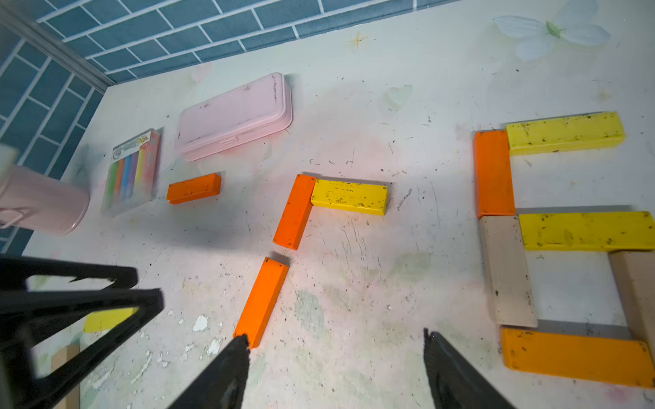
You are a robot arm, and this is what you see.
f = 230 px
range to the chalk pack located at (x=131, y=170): 41.3 centimeters
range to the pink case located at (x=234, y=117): 35.5 centimeters
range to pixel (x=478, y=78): 28.8 centimeters
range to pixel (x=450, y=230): 24.0 centimeters
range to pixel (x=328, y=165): 31.3 centimeters
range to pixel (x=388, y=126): 30.5 centimeters
